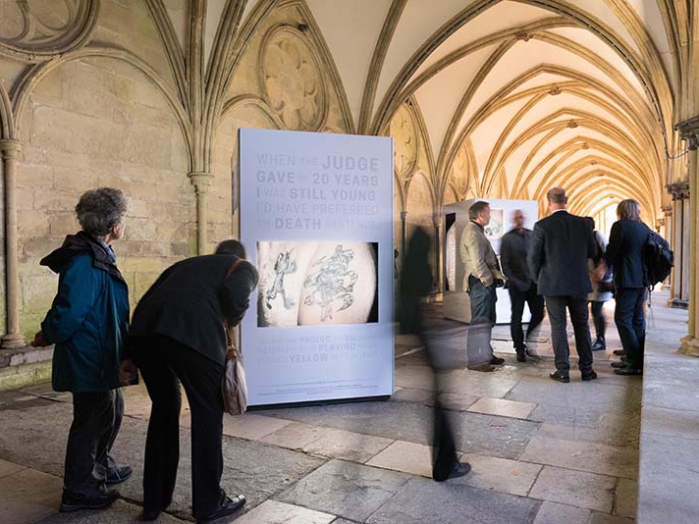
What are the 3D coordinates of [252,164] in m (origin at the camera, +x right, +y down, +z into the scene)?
(-0.73, -0.74, 4.11)

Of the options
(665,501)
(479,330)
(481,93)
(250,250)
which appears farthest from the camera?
(481,93)

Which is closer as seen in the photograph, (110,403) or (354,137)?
(110,403)

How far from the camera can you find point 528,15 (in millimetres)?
12112

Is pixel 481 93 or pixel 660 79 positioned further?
pixel 481 93

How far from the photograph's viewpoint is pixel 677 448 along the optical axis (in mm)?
2531

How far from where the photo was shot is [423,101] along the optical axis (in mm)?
14767

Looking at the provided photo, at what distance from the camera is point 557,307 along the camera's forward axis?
4.78m

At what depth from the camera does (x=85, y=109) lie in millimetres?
6335

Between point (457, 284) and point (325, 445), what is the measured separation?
4601 mm

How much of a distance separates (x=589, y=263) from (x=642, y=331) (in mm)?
1108

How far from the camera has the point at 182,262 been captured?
2.42 meters

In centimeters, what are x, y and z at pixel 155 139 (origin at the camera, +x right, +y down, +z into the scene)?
(-259, -163, 729)

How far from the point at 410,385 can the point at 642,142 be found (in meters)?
17.6

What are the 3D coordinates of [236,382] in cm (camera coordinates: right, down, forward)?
(-49, 52, 235)

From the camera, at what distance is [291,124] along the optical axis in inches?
393

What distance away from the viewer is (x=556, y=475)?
9.33ft

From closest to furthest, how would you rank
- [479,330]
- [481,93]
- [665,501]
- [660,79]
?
[665,501] < [479,330] < [660,79] < [481,93]

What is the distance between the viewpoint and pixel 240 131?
4.06 m

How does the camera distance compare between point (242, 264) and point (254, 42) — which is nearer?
point (242, 264)

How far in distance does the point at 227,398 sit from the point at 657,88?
32.8ft

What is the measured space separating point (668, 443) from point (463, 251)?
299cm

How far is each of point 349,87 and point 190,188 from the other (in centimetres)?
504
